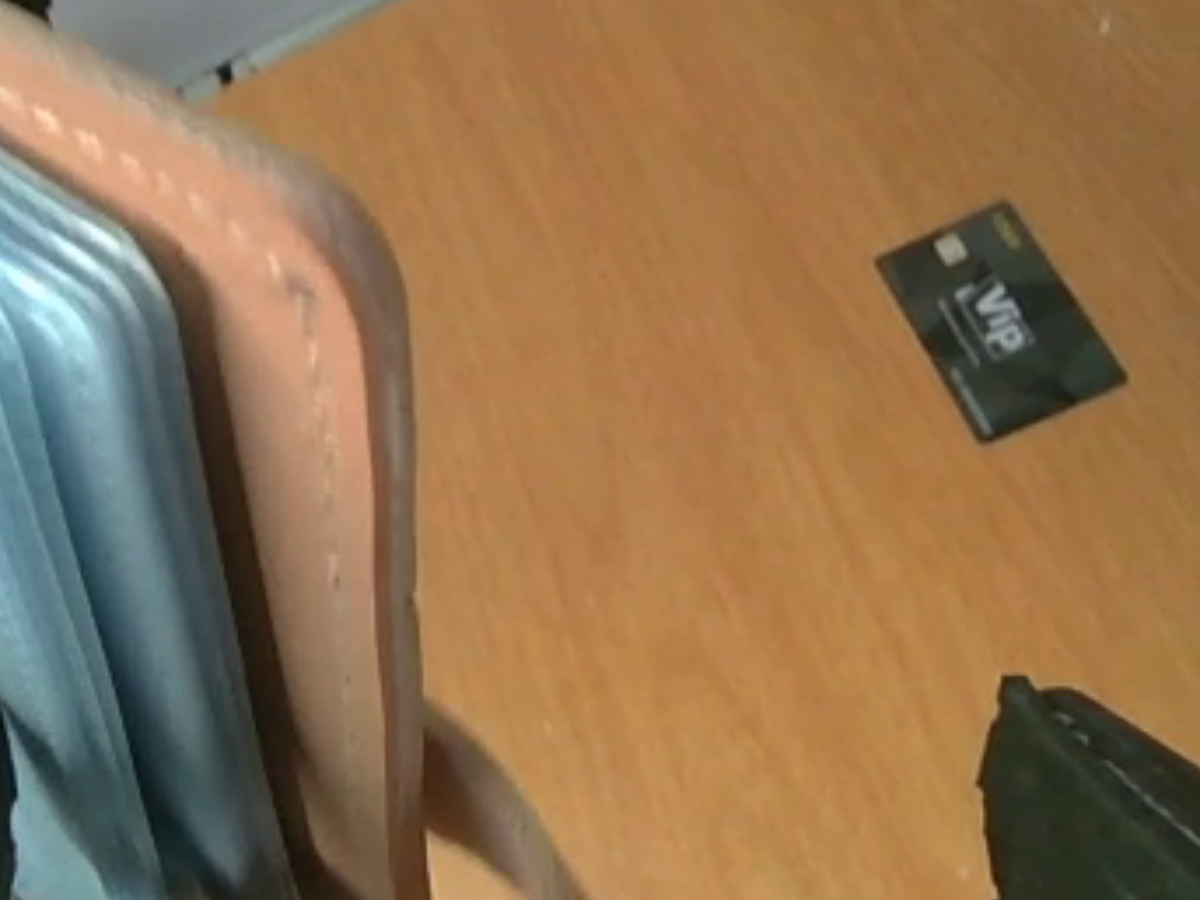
**Estimate the camera's range to the dark card at pixel 1012,344. Answer in cm.**
47.6 cm

**Please work out how wide the dark card at pixel 1012,344 is. Answer in cm.**
5.2 cm

